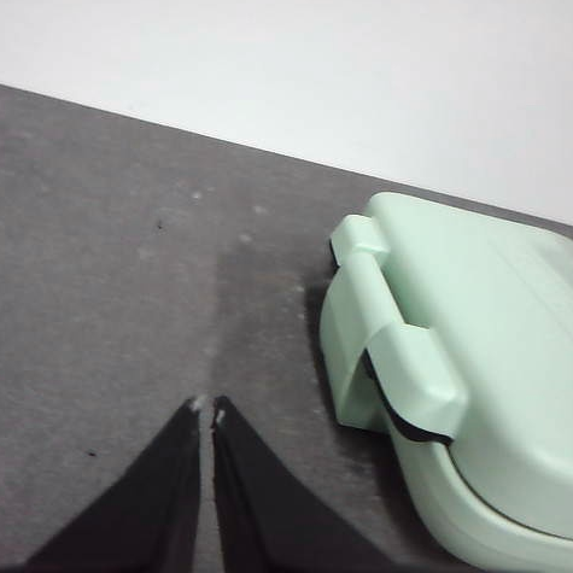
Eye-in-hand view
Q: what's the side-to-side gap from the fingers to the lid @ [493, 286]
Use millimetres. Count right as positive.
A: 155
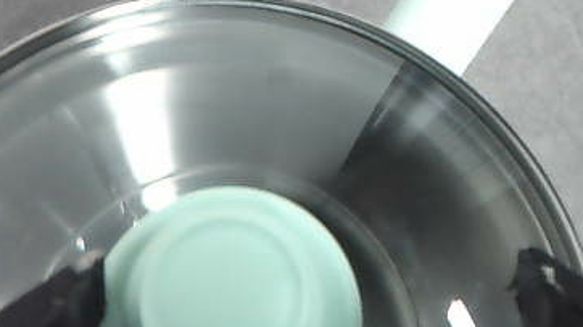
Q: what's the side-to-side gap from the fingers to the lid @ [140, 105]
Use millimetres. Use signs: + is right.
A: -42
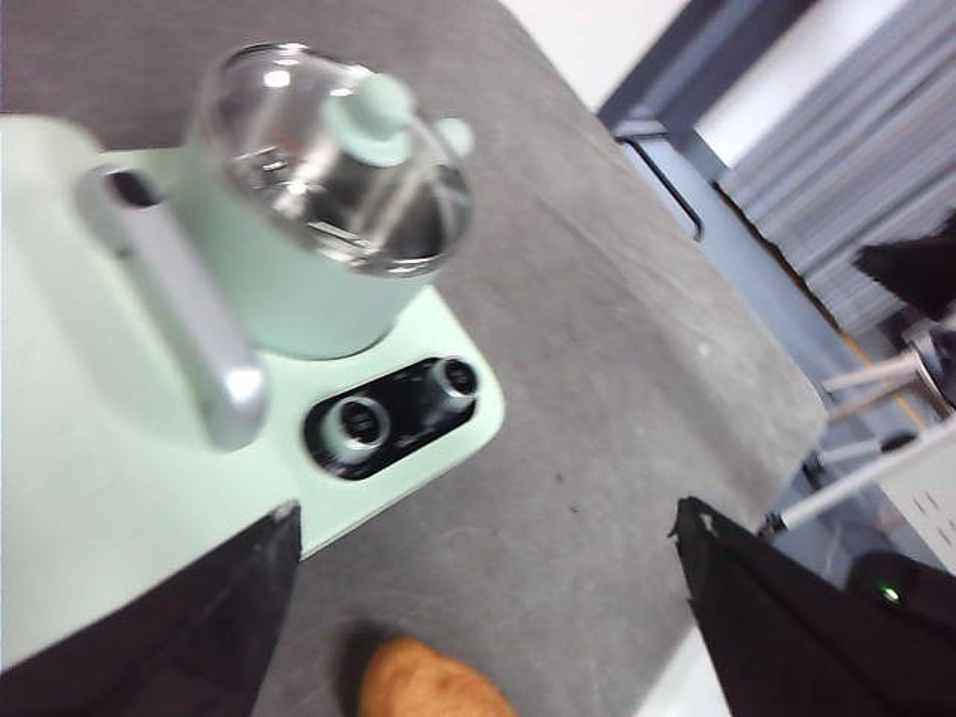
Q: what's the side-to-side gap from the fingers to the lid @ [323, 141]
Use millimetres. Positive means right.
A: -88
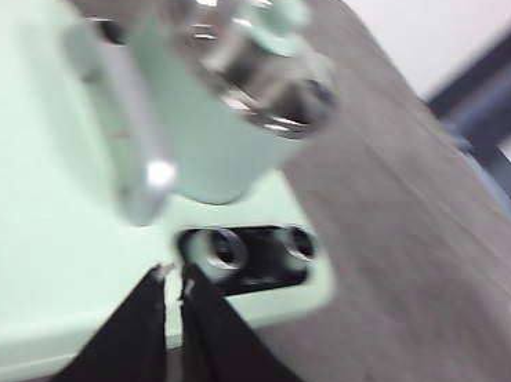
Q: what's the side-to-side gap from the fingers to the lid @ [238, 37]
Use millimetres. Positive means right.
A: 44
